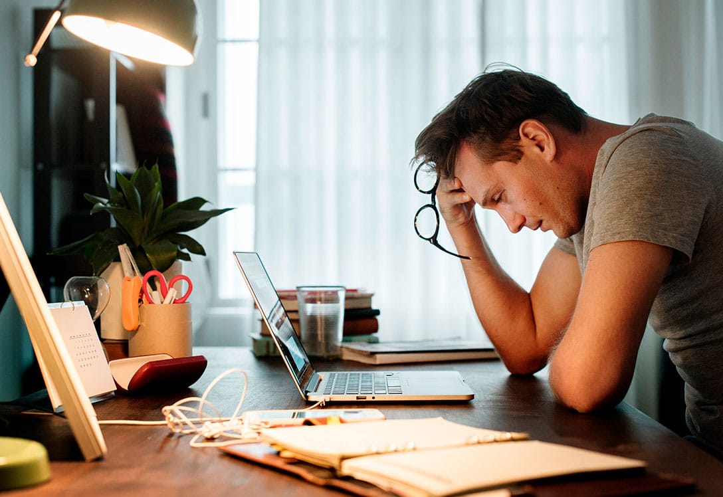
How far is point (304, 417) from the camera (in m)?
0.815
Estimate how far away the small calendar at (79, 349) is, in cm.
101.3
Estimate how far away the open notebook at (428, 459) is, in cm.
58.2
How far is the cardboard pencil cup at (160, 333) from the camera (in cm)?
123.6
